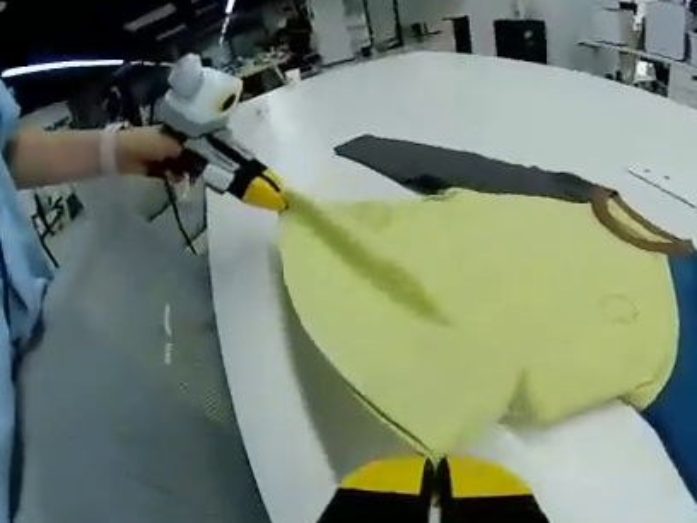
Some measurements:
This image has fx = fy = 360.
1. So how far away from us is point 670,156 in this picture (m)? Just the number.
0.40
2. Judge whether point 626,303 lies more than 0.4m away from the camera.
No.
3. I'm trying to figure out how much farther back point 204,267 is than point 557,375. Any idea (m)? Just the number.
0.26
